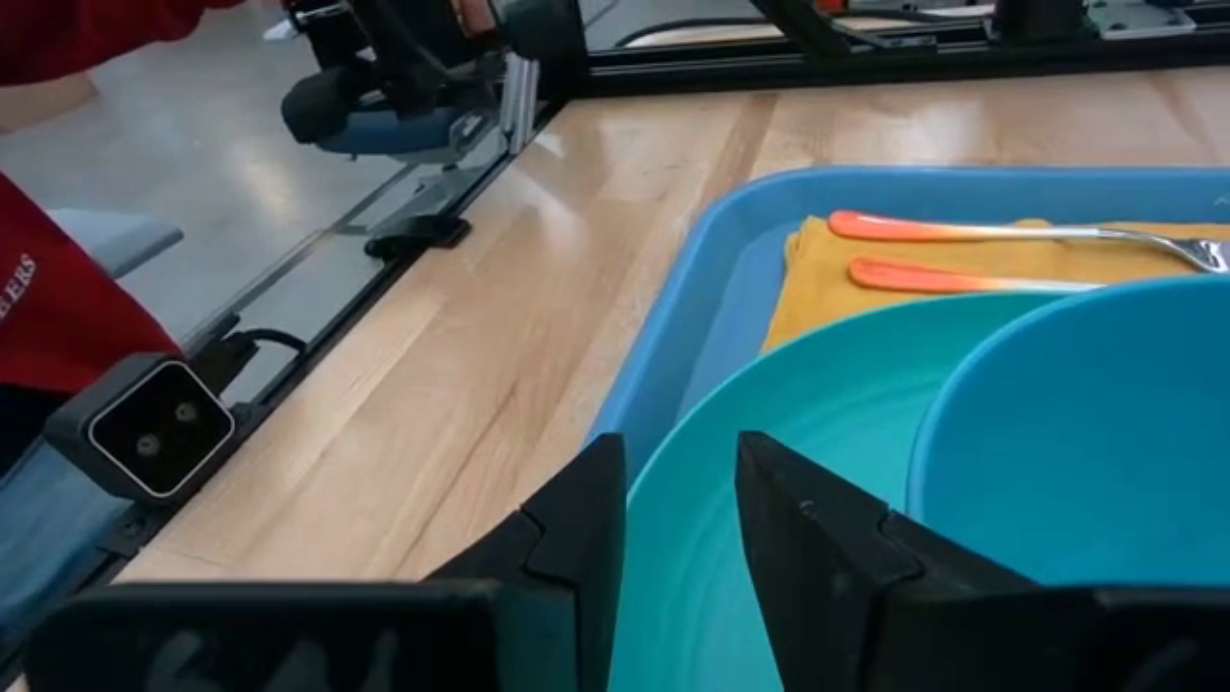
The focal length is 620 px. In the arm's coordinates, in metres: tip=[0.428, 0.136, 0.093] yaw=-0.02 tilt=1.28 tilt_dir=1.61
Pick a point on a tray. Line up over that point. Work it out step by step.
Tray: pixel (706, 323)
Spot straight below the gripper: below the image
Error right in the image ≈ 0.013 m
Error up in the image ≈ 0.152 m
Image right, in the arm's axes = (cos(yaw), sin(yaw)) = (cos(-0.02), sin(-0.02)) = (1.000, -0.020)
Image up, in the arm's axes = (-sin(yaw), cos(yaw)) = (0.020, 1.000)
Move = error right × image right + error up × image up = 0.013 × (1.000, -0.020) + 0.152 × (0.020, 1.000) = (0.016, 0.152) m
Goal = tip + move = (0.428, 0.136) + (0.016, 0.152) = (0.444, 0.288) m
Length of the move = √(0.016² + 0.152²) = 0.153 m
Lined up before moving (within 0.02 m)? 0.153 ≥ 0.02, so no
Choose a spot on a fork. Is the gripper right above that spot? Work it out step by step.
Fork: pixel (865, 227)
Spot straight below the gripper: below the image
Error right in the image ≈ 0.096 m
Error up in the image ≈ 0.198 m
Image right, in the arm's axes = (cos(yaw), sin(yaw)) = (cos(-0.02), sin(-0.02)) = (1.000, -0.020)
Image up, in the arm's axes = (-sin(yaw), cos(yaw)) = (0.020, 1.000)
Move = error right × image right + error up × image up = 0.096 × (1.000, -0.020) + 0.198 × (0.020, 1.000) = (0.100, 0.196) m
Goal = tip + move = (0.428, 0.136) + (0.100, 0.196) = (0.528, 0.332) m
Length of the move = √(0.100² + 0.196²) = 0.220 m
Lined up (within 0.02 m)? 0.220 ≥ 0.02, so no
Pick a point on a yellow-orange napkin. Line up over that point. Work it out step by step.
Yellow-orange napkin: pixel (821, 298)
Spot straight below the gripper: below the image
Error right in the image ≈ 0.064 m
Error up in the image ≈ 0.152 m
Image right, in the arm's axes = (cos(yaw), sin(yaw)) = (cos(-0.02), sin(-0.02)) = (1.000, -0.020)
Image up, in the arm's axes = (-sin(yaw), cos(yaw)) = (0.020, 1.000)
Move = error right × image right + error up × image up = 0.064 × (1.000, -0.020) + 0.152 × (0.020, 1.000) = (0.067, 0.151) m
Goal = tip + move = (0.428, 0.136) + (0.067, 0.151) = (0.495, 0.287) m
Length of the move = √(0.067² + 0.151²) = 0.165 m
Lined up before moving (within 0.02 m)? 0.165 ≥ 0.02, so no
